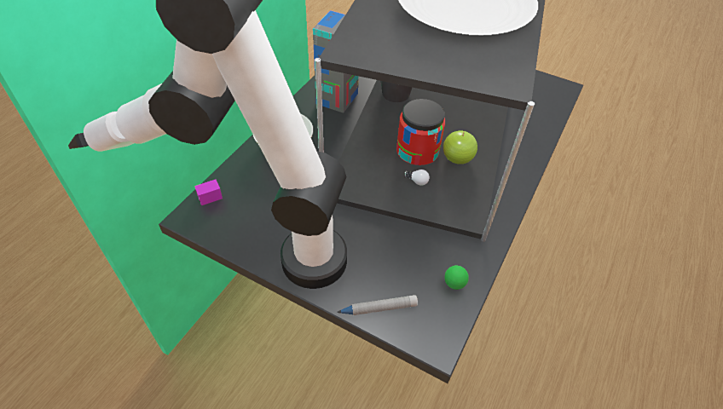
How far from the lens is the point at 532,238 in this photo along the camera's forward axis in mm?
1968

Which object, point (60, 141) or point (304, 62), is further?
point (304, 62)

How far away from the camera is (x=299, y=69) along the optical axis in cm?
165.3

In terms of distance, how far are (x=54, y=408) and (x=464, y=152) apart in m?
1.38

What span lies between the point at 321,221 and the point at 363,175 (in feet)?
1.01

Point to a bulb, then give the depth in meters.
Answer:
[418,176], 0.994 meters

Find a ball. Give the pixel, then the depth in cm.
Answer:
(456, 277), 85.4 cm

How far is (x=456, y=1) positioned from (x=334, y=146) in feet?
1.25

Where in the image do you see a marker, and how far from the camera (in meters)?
(380, 305), 0.838 meters

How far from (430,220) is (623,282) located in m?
1.23

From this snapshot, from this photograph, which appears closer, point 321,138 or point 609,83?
point 321,138

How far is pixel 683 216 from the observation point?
2.06m

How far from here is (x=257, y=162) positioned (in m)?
1.06

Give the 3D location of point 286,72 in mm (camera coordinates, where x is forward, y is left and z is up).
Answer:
(1587, 229, 403)

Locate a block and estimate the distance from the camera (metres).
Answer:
[208,192], 0.966 metres

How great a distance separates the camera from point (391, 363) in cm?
163.2

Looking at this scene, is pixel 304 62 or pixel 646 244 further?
pixel 646 244

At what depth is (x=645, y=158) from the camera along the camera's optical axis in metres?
2.27

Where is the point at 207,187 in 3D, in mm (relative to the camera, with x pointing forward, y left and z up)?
(973, 287, 31)

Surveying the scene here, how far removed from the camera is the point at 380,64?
2.494 feet

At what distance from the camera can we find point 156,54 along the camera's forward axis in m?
1.10
